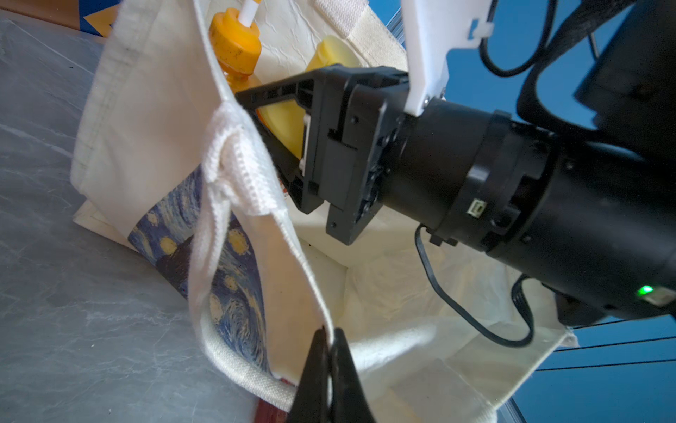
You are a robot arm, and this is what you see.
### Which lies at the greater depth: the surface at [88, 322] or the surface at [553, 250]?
surface at [88, 322]

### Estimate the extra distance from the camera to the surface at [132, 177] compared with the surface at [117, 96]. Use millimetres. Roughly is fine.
28

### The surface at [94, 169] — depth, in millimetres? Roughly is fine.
171

